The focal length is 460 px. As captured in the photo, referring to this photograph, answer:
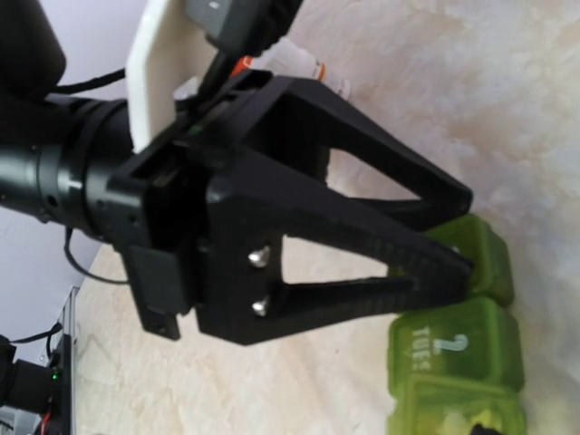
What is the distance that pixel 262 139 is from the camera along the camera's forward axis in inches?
6.08

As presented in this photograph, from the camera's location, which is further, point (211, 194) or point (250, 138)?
point (250, 138)

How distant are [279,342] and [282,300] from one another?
0.100 metres

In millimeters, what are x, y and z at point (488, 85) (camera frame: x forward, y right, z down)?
(195, 92, -60)

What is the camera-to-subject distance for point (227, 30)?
11.5cm

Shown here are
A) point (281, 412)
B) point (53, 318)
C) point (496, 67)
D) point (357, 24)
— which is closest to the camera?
point (496, 67)

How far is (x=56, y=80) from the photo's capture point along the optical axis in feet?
0.518

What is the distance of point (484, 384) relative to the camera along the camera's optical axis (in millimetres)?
119

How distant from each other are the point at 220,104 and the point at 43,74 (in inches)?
2.57

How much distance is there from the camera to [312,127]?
0.561 ft

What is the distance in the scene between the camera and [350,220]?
0.124 metres

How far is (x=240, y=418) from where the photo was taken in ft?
0.788

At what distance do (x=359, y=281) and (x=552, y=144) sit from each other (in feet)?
0.298

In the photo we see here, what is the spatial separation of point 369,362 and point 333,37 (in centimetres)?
24.8

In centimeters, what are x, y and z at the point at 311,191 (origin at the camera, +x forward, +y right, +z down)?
(12.6, 0.7, -0.7)

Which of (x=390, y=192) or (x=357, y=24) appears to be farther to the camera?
(x=357, y=24)

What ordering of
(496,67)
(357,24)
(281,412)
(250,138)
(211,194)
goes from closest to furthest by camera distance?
(211,194) → (250,138) → (496,67) → (281,412) → (357,24)

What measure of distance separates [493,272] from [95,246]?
70.0 cm

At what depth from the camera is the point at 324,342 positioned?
0.703 feet

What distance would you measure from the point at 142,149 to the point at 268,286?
0.057 metres

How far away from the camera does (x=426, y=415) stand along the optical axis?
129 mm

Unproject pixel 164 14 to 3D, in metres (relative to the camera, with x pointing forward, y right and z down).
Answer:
(0.115, -0.032, -0.054)

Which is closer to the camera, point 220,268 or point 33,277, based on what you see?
point 220,268
